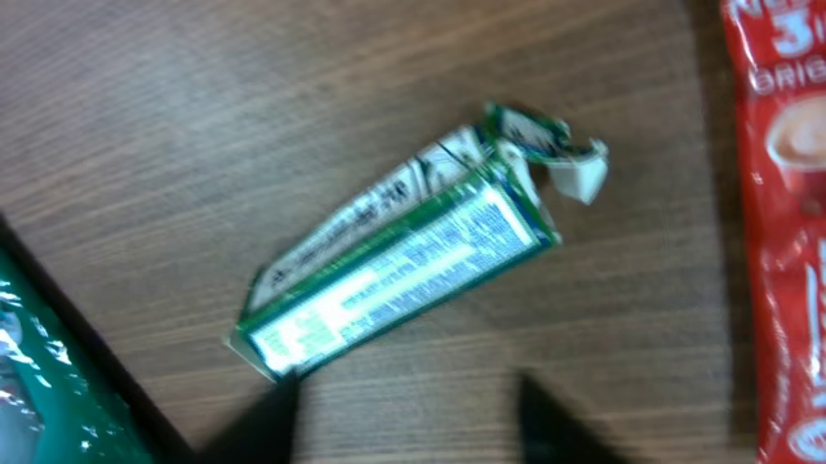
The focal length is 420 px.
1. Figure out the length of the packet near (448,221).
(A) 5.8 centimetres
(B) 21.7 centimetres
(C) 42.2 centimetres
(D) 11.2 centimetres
D
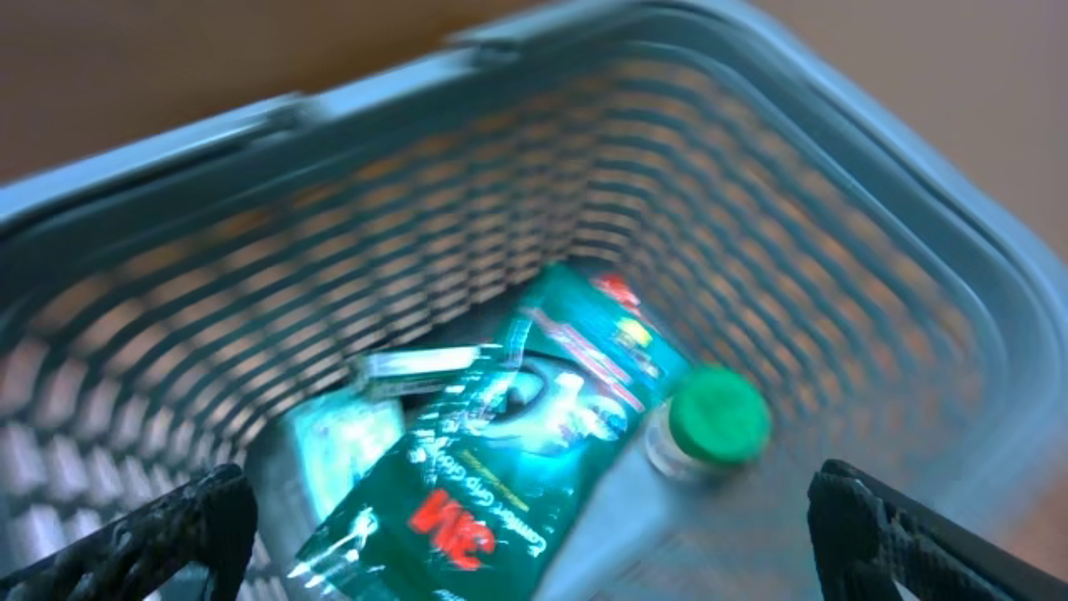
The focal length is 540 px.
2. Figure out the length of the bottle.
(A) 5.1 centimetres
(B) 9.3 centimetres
B
